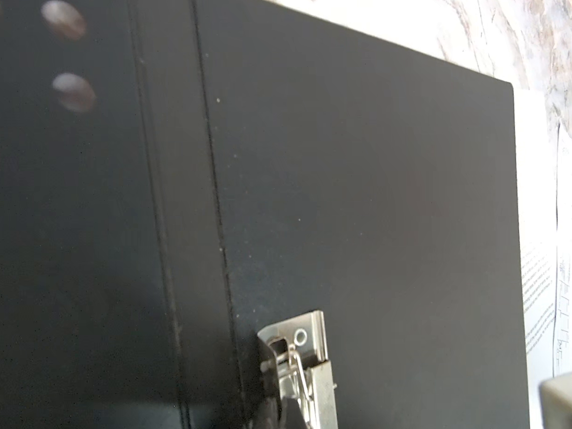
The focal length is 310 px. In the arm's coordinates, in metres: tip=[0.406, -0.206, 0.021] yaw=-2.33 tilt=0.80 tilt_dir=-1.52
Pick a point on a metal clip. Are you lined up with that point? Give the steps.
Metal clip: pixel (294, 365)
Going straight down, the gripper lands at: (264, 412)
Offset right in the picture ≈ 0.010 m
Offset up in the picture ≈ 0.012 m
Picture right, in the arm's axes = (cos(yaw), sin(yaw)) = (cos(-2.33), sin(-2.33)) = (-0.688, -0.725)
Picture up, in the arm's axes = (-sin(yaw), cos(yaw)) = (0.725, -0.688)
Move = offset right × picture right + offset up × picture up = 0.010 × (-0.688, -0.725) + 0.012 × (0.725, -0.688) = (0.002, -0.016) m
New position = tip + move = (0.406, -0.206) + (0.002, -0.016) = (0.408, -0.222) m
Distance to move = √(0.002² + (-0.016)²) = 0.016 m
Lined up (within 0.02 m)? 0.016 < 0.02, so yes
